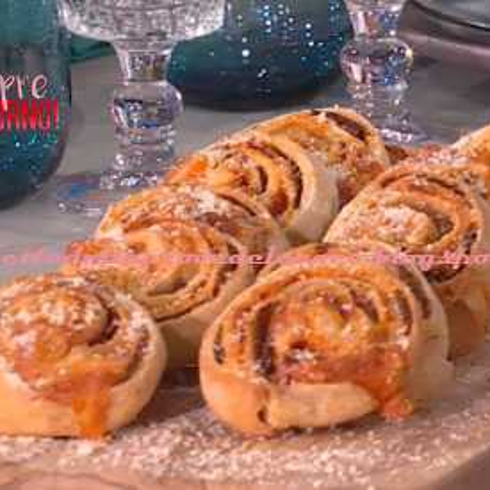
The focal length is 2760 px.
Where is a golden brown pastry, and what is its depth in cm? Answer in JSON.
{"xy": [325, 348], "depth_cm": 90.8}
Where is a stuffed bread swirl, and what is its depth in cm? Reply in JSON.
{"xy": [57, 359], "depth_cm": 91.1}
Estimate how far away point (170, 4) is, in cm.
116.0
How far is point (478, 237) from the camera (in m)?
0.978
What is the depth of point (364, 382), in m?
0.907
